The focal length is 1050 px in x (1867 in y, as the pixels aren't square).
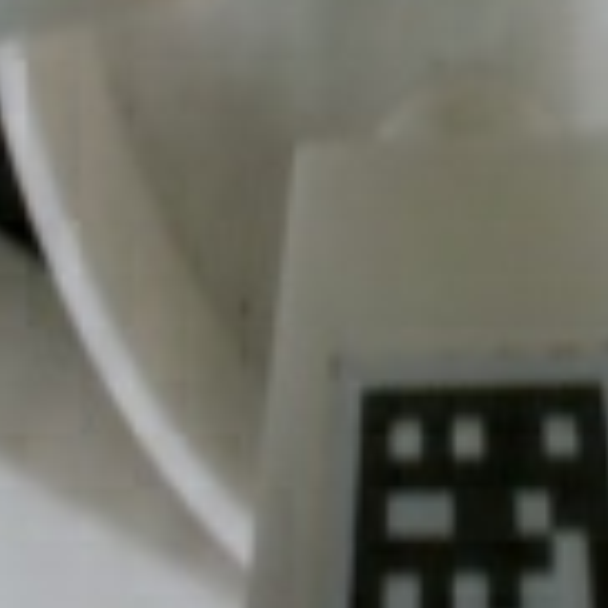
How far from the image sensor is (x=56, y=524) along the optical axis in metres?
0.120

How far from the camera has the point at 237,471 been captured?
11.6cm

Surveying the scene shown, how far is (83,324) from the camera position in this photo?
11.3 centimetres

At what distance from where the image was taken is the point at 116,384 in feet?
0.370

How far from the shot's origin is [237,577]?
121 millimetres

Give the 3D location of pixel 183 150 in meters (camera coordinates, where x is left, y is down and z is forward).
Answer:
(0.014, -0.010, 0.128)

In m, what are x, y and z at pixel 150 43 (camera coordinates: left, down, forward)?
(0.018, -0.017, 0.126)

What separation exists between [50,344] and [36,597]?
0.019 metres

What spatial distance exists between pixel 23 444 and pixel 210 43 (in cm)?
3.3

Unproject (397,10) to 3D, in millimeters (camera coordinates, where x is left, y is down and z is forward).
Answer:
(-11, -19, 124)

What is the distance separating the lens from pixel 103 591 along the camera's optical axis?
121mm

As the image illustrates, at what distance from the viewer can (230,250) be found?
12.9 centimetres

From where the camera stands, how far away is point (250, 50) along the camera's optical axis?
126 mm

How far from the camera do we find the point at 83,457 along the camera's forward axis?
4.85 inches
